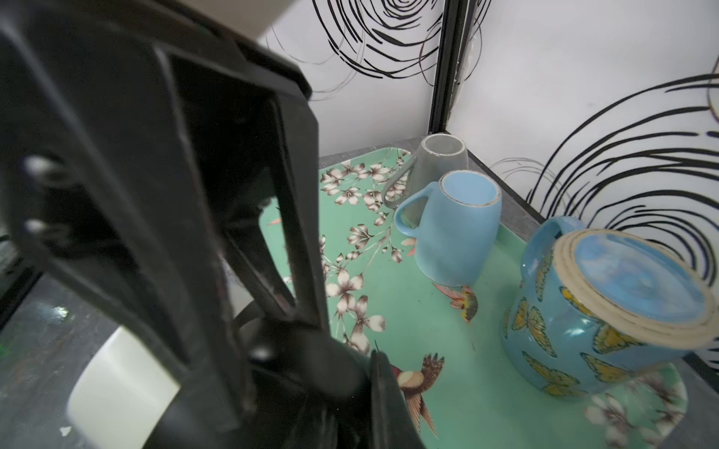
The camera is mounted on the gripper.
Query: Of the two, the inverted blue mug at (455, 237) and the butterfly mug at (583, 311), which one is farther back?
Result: the inverted blue mug
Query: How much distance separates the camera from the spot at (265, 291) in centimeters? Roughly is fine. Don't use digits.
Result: nine centimetres
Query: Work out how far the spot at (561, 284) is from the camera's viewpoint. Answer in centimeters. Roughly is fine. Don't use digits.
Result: seventeen centimetres
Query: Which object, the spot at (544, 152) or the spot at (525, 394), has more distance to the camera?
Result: the spot at (544, 152)
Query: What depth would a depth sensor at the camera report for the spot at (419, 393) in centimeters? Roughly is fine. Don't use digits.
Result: twenty-three centimetres
